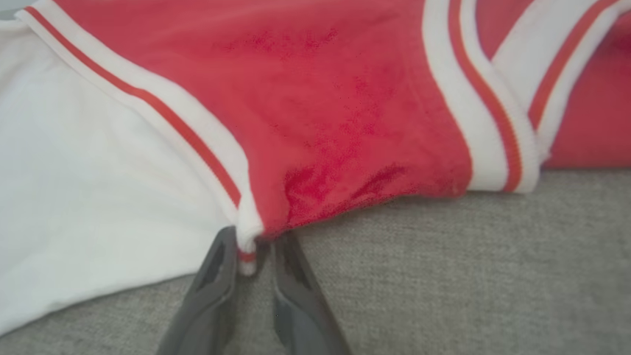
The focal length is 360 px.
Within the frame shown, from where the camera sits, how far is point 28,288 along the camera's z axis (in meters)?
0.099

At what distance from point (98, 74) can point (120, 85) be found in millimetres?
14

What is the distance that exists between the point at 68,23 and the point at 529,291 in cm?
20.2

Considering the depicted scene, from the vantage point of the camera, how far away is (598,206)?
0.101m

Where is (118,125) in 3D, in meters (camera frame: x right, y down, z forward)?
(-0.075, -0.020, 0.132)

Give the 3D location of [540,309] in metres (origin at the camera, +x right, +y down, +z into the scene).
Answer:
(0.050, 0.030, 0.082)

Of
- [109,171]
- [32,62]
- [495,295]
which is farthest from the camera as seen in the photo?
[32,62]

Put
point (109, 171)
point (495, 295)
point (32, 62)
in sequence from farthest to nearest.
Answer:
1. point (32, 62)
2. point (109, 171)
3. point (495, 295)

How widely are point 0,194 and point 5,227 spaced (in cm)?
1.6

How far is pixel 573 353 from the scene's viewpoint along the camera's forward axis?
7.5 centimetres

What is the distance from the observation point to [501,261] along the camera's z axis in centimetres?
9.2

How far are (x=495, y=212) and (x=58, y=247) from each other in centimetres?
13.5

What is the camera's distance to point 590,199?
0.103 m

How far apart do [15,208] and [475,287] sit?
150 mm

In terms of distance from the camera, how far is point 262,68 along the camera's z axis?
138mm

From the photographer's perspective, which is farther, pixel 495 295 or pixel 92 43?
pixel 92 43

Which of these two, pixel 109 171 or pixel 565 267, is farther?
pixel 109 171

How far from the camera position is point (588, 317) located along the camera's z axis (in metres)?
0.080

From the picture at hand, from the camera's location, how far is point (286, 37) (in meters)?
0.142

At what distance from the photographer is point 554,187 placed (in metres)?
0.107

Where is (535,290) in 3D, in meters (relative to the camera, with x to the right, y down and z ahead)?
(0.051, 0.026, 0.086)

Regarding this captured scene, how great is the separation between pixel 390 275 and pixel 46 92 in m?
0.152

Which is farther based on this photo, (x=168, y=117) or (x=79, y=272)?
(x=168, y=117)
